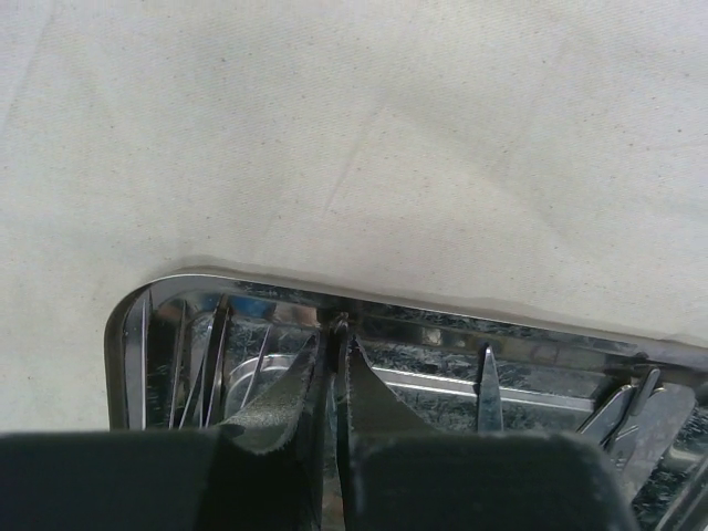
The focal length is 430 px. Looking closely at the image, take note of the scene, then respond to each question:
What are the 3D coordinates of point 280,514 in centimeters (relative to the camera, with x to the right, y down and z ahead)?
(-1.0, 3.2, 5.6)

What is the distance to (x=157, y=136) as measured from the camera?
0.125 meters

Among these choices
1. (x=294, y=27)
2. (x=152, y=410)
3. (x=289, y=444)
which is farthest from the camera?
(x=152, y=410)

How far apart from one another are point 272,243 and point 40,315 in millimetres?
88

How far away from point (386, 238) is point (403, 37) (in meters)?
0.057

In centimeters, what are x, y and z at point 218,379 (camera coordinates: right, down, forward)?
(-5.3, 4.1, 15.9)

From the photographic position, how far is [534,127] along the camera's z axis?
0.409 feet

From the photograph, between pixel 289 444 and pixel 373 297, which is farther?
pixel 373 297

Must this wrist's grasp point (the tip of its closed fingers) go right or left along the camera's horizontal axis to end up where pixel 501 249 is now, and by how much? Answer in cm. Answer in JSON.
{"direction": "right", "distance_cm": 5.4}

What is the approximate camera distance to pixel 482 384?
0.162 metres

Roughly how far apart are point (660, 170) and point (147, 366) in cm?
18.2

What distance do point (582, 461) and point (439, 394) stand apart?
0.137 metres

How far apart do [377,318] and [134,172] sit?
0.089 m

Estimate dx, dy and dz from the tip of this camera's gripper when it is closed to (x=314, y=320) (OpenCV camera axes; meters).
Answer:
(-0.008, -0.007, 0.001)

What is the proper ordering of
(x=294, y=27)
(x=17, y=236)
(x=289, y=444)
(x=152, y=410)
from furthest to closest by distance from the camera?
(x=152, y=410) > (x=17, y=236) > (x=294, y=27) > (x=289, y=444)

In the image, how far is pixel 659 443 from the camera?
0.175 m

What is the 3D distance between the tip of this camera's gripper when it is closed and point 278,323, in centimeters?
2.1

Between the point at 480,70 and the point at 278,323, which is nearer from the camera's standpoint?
the point at 480,70

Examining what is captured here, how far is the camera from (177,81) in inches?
4.67

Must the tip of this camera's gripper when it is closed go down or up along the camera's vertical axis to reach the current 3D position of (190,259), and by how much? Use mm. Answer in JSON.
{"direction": "up", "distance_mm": 28}

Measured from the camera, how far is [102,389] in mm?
163

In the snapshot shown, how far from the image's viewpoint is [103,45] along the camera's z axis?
11.5 cm

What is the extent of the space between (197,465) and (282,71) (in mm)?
111

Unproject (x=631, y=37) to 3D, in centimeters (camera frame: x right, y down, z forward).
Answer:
(7.3, -6.3, 11.6)

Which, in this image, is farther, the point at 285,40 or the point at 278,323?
the point at 278,323

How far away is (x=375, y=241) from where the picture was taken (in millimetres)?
138

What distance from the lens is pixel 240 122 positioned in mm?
123
